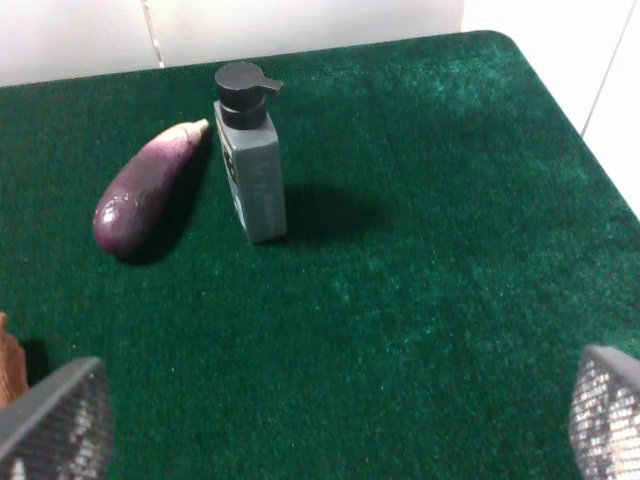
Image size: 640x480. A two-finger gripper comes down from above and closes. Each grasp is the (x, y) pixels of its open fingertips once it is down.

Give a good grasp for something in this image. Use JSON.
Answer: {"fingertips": [[206, 121], [288, 103]]}

